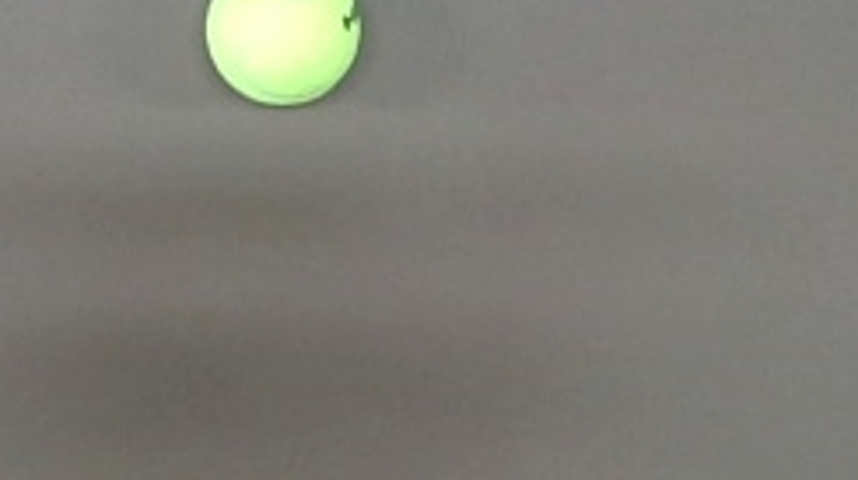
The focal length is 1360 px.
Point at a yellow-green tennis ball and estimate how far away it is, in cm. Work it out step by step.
Pixel: (285, 8)
Edge pixels: (208, 28), (358, 28)
Size in the image = 358 - 208 = 150 px
True size ~ 6.1 cm
Depth = focal length * true size / size in the image = 1360 * 6.1 / 150 = 55.3 cm
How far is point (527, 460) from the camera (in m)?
0.615
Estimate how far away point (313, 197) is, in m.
0.593
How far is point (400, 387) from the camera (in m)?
0.610
